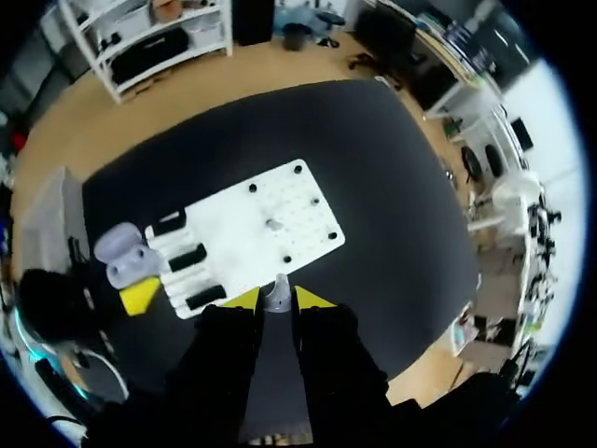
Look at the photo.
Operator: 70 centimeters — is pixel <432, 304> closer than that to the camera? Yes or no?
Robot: Yes
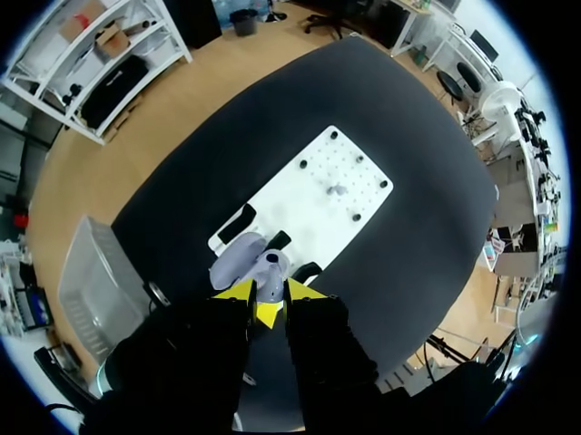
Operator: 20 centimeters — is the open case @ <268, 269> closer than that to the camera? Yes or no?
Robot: Yes
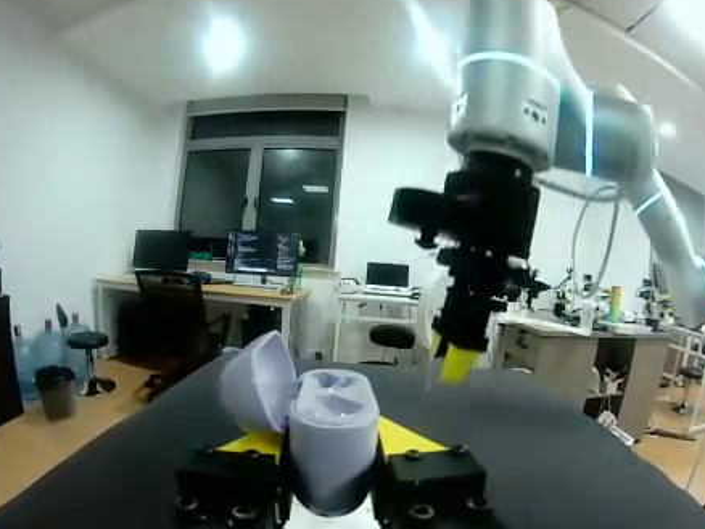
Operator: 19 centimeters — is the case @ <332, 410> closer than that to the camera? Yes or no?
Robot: Yes
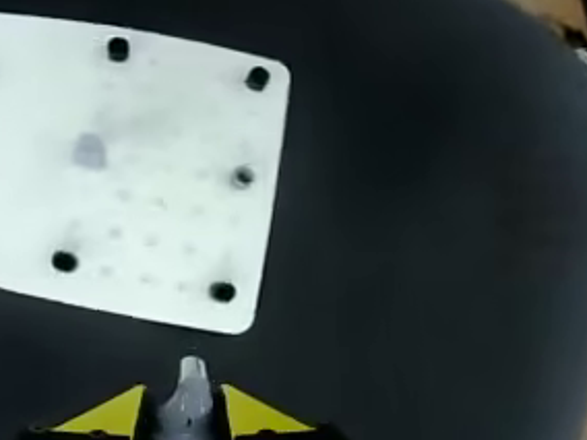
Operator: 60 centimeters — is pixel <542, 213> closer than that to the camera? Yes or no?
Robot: Yes
